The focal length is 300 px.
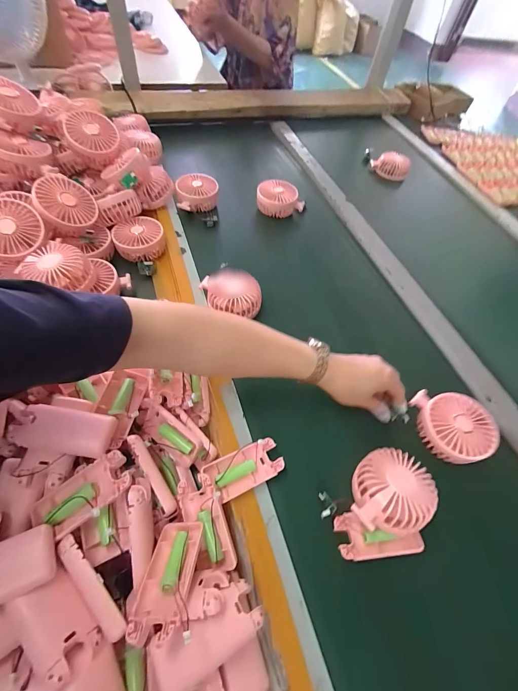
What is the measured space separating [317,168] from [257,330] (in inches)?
26.01

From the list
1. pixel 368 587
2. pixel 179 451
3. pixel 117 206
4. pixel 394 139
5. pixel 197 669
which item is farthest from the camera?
pixel 394 139

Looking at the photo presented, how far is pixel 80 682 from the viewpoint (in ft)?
0.766

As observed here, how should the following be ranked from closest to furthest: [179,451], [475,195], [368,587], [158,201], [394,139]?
[179,451]
[368,587]
[158,201]
[475,195]
[394,139]

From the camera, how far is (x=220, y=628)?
0.263 metres

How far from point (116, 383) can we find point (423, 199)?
1035 mm

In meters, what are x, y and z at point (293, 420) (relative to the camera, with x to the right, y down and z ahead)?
(0.050, 0.111, 0.449)

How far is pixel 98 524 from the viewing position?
298 millimetres

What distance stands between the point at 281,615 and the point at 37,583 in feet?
0.727

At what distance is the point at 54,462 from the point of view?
0.990ft

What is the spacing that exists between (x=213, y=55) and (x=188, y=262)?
4.298 ft

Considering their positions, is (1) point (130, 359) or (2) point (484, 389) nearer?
(1) point (130, 359)

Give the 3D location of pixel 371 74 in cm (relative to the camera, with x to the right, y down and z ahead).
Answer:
(38.8, -93.4, 105.2)

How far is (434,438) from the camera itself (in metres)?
0.395

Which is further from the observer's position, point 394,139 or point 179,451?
point 394,139

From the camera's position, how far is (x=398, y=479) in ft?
1.137

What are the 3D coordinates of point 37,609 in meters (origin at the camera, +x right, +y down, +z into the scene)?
(-0.182, 0.217, 0.251)

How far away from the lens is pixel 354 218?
0.681m

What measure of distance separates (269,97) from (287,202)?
521 mm

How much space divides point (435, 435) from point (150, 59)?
137.7 centimetres

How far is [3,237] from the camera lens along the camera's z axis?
1.437ft

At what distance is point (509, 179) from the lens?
2.730ft

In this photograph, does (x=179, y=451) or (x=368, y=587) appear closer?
(x=179, y=451)
